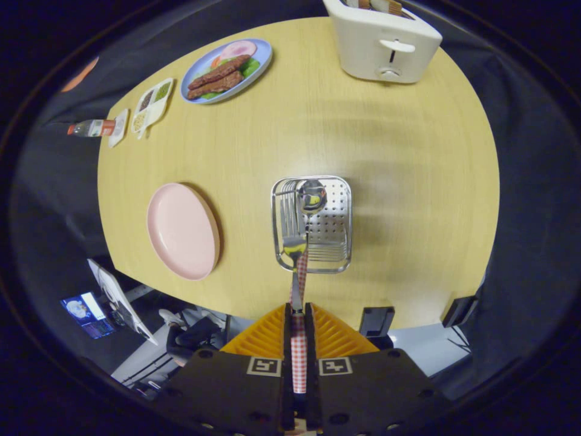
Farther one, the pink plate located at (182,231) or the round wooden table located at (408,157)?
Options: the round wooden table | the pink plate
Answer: the pink plate
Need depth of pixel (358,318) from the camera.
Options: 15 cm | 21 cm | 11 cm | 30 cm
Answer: 30 cm
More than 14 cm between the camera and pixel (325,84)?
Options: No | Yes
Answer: Yes
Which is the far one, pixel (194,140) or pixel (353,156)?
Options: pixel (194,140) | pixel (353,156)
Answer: pixel (194,140)
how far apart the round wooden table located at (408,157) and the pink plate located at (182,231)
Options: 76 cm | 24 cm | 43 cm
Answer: 43 cm
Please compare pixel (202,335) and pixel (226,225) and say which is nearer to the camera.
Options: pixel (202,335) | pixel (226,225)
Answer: pixel (226,225)
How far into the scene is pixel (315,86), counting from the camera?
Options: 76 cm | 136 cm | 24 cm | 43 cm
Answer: 24 cm
